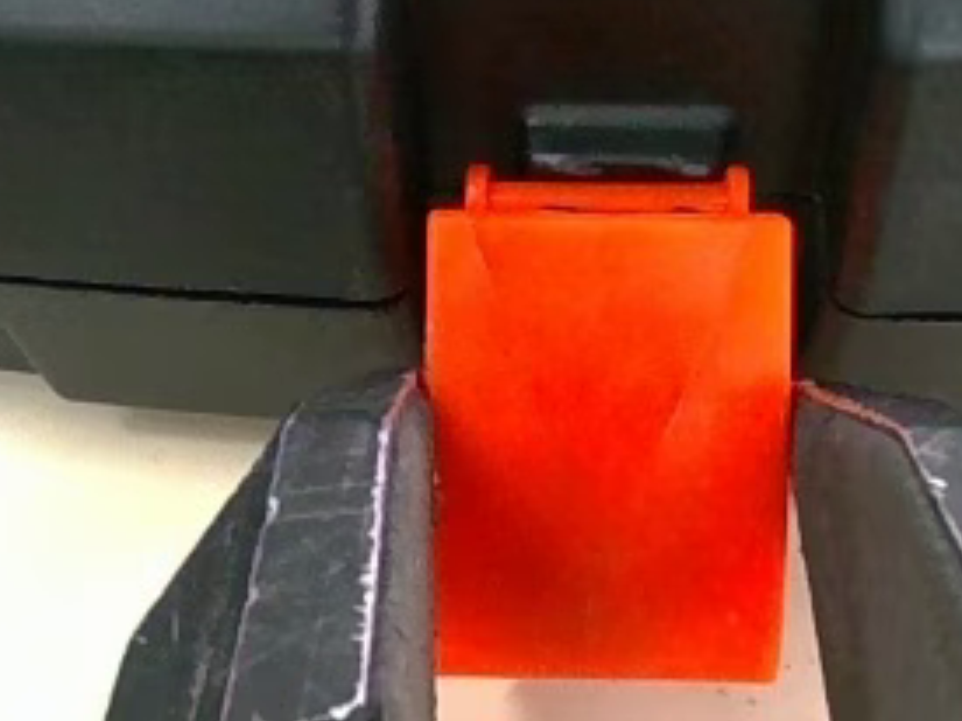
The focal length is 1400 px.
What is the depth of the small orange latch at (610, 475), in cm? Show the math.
True size ≈ 3.8 cm
Endpoints: (610, 183), (610, 677)
Apparent size = 677 − 183 = 494 px
Depth = focal length × true size ÷ apparent size = 1400 × 3.8 ÷ 494 = 10.8 cm
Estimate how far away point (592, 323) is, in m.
0.103
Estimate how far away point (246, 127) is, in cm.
10.0
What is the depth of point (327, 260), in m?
0.108
